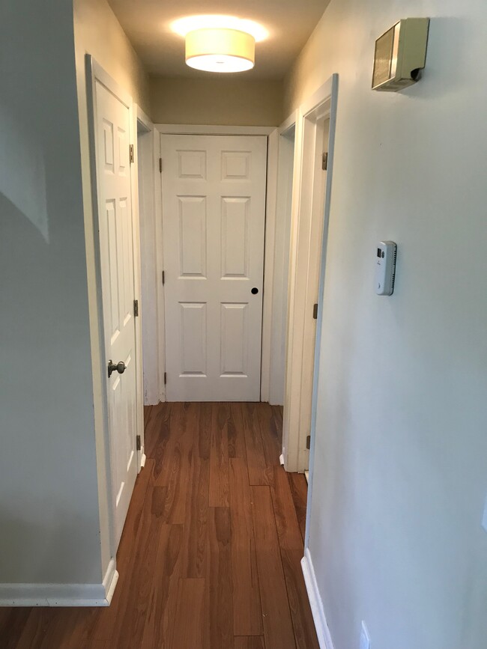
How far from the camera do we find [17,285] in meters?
1.73

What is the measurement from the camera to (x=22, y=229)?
168 cm

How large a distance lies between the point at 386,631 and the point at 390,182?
108cm

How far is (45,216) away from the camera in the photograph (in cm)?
167

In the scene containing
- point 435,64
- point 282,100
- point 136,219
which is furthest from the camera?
point 282,100

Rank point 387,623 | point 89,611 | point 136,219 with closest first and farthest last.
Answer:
1. point 387,623
2. point 89,611
3. point 136,219

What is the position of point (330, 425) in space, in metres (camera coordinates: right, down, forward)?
(0.32, 0.37, 1.81)

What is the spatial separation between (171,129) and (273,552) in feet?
9.01

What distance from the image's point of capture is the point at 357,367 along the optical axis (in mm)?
1472

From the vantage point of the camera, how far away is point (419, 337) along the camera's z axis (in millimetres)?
1016

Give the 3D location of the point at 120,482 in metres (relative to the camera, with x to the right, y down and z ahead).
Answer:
(-0.59, 0.76, 2.39)

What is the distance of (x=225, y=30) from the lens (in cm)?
218

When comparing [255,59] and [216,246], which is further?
[216,246]

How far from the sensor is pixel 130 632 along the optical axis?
6.17ft

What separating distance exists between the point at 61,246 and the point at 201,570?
4.96 feet

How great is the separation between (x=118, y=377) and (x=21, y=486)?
1.98 feet

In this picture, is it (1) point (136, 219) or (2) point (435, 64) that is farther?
(1) point (136, 219)

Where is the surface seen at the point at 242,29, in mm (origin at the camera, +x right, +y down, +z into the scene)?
(-5, -1360, 2297)

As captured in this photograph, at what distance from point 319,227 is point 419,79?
158cm

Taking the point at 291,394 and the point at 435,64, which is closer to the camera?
the point at 435,64

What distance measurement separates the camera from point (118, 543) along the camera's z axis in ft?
7.54

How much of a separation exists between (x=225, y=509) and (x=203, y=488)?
0.22 metres

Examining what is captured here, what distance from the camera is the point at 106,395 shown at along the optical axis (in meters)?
1.99
